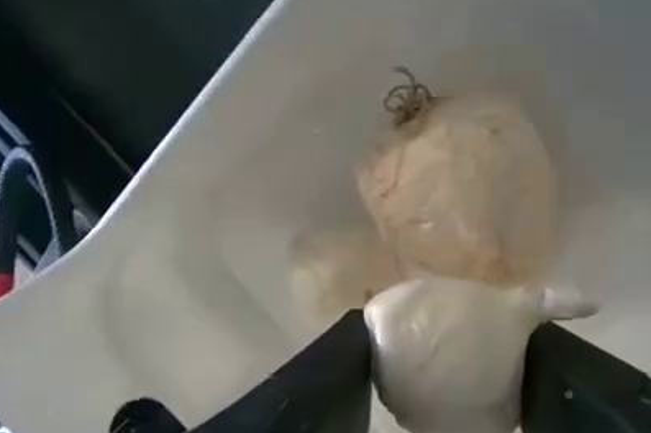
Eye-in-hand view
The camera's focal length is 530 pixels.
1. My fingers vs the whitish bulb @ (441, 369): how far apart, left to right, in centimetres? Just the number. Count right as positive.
-0.2
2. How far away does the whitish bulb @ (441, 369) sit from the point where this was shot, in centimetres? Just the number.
8.8
